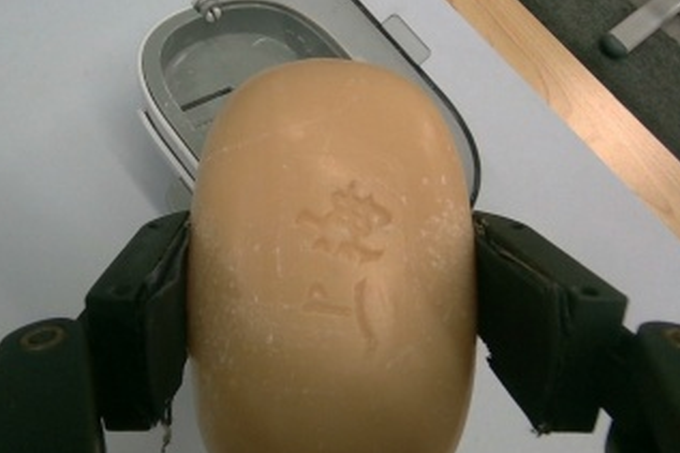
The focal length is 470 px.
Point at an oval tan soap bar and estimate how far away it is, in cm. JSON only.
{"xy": [331, 288], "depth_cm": 7.6}
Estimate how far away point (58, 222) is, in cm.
18.8
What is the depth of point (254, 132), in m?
0.086
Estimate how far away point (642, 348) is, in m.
0.064
